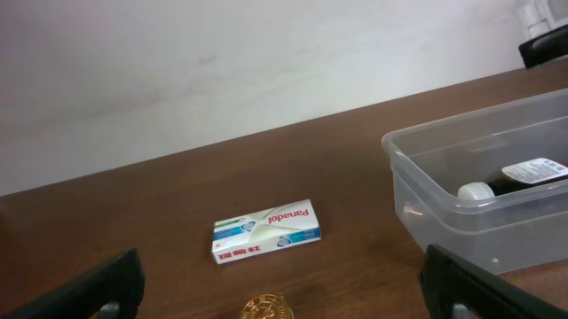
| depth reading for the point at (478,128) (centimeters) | 31.3 |
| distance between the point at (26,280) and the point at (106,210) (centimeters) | 13.9 |
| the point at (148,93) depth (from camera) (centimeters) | 57.5 |
